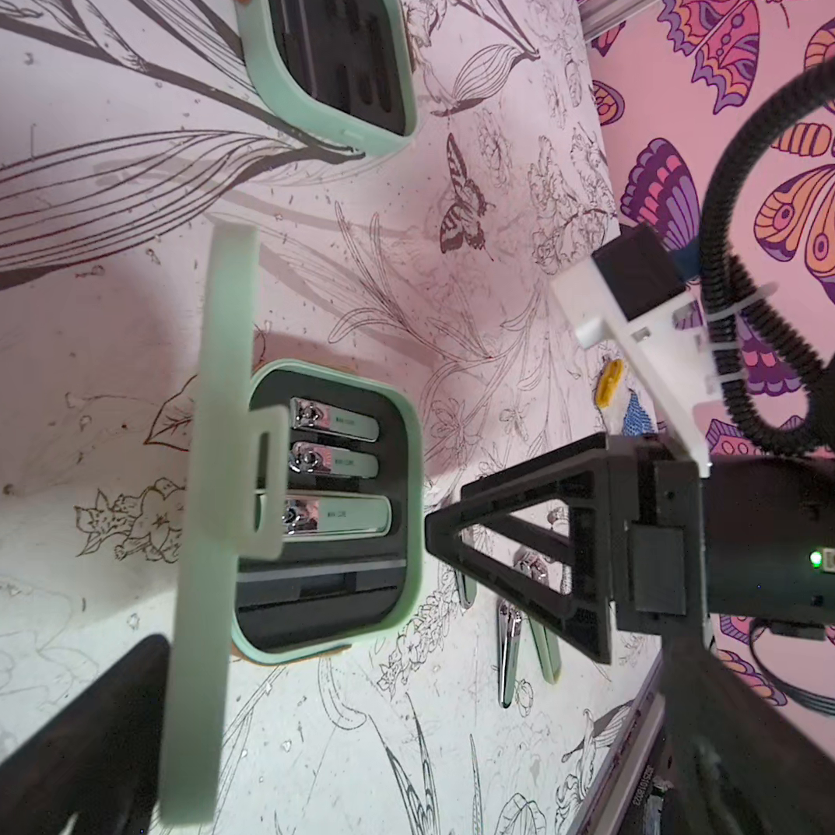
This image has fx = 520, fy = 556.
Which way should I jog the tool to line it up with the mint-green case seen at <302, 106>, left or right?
Left
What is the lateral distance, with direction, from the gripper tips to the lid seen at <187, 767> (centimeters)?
Left: 3 cm
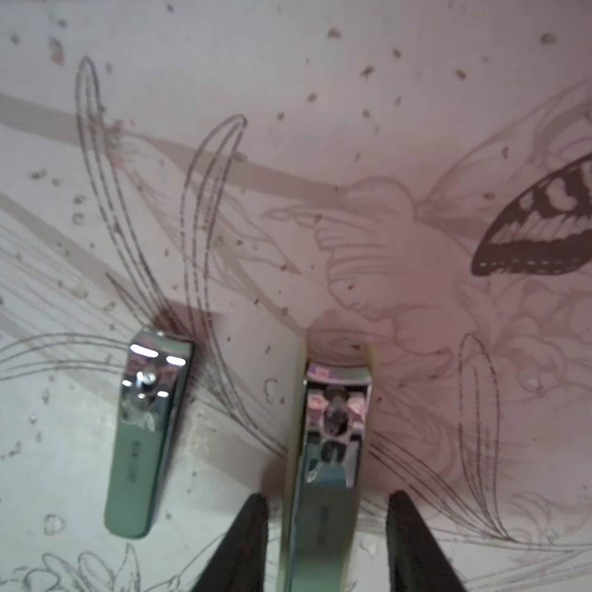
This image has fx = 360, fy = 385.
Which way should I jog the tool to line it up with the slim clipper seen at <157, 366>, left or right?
Left
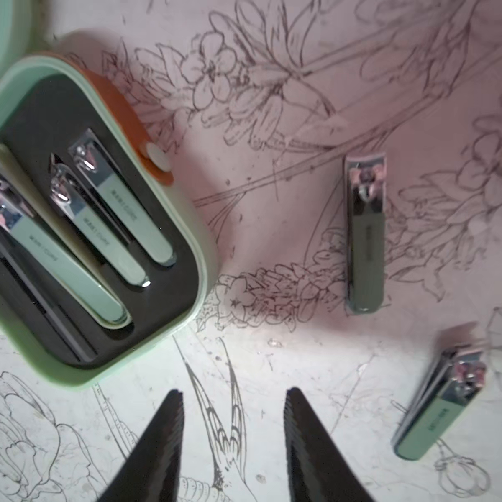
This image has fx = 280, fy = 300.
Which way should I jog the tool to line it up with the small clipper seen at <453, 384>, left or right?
Right
